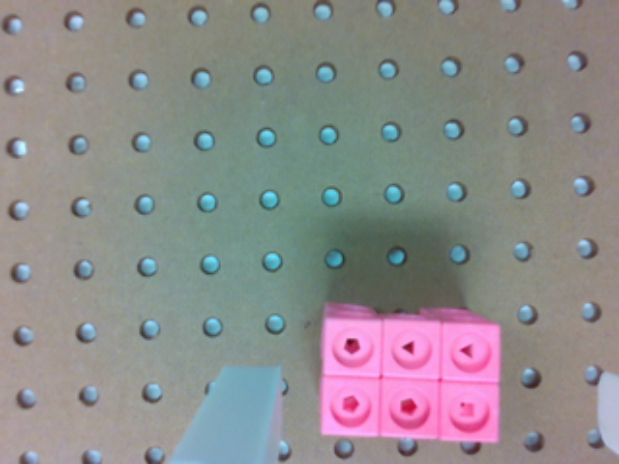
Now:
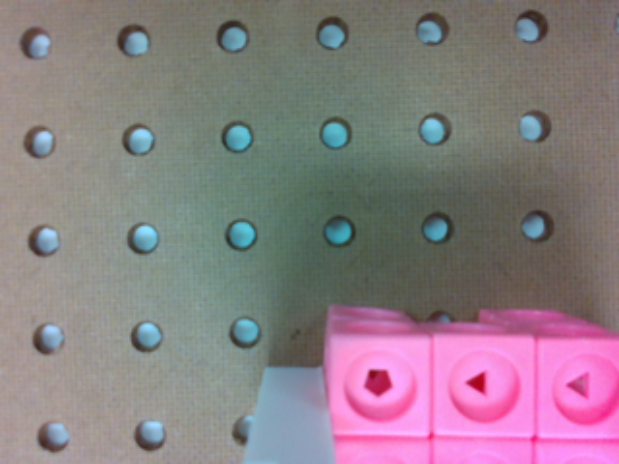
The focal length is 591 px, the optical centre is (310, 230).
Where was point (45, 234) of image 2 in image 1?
[147, 262]
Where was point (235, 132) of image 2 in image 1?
[267, 196]
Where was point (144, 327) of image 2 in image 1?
[210, 321]
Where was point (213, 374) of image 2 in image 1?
[255, 351]
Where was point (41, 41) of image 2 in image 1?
[143, 139]
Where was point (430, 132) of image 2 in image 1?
[391, 195]
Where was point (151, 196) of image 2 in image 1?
[215, 237]
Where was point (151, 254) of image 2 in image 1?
[215, 274]
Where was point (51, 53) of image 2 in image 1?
[151, 148]
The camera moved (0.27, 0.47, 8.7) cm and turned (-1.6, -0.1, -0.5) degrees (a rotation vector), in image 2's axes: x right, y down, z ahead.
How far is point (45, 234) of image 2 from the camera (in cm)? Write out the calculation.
Match in image 1: (147, 262)
Lens distortion: small
With the camera's turn undone = (147, 262) rotated by (1.6, 0.1, 0.5) degrees = (148, 244)
Disparity in x = 148 - 45 = 103 px
Pixels from centre = 148 - 310 = -162 px
Depth = (focal length * move right - pixels from centre * move ahead) / disparity = (591 * 0.27 - (-162) * 8.7) / 103 = (159.57 - (-1409.4)) / 103 = 1568.97 / 103 = 15.2 cm
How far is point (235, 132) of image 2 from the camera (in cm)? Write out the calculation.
Match in image 1: (267, 196)
Lens distortion: small
With the camera's turn undone = (267, 196) rotated by (1.6, 0.1, 0.5) degrees = (268, 179)
Disparity in y = 179 - 132 = 47 px
Pixels from centre = 179 - 230 = -51 px
Depth = (focal length * move down - pixels from centre * move ahead) / disparity = (591 * 0.47 - (-51) * 8.7) / 47 = (277.77 - (-443.7)) / 47 = 721.47 / 47 = 15.4 cm
